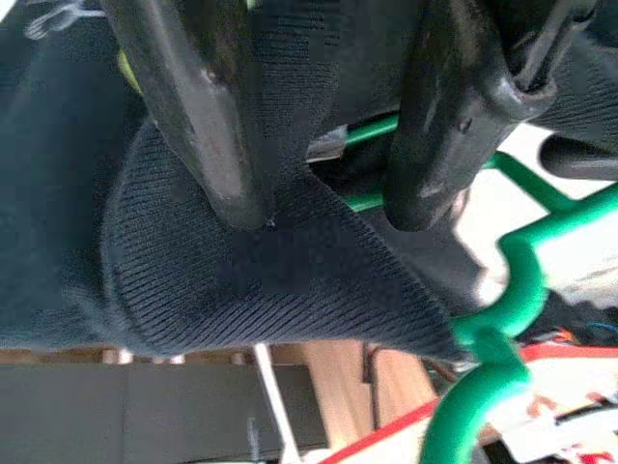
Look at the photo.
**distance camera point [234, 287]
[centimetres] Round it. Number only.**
9

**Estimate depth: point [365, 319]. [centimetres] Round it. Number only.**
8

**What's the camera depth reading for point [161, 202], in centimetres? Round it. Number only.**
9

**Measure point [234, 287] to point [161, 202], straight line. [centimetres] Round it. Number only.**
3

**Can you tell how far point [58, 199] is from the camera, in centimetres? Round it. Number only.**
11

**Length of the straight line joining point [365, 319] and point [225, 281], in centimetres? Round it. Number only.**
3

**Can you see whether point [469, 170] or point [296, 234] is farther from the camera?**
point [296, 234]

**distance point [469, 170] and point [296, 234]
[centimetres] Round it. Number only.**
4

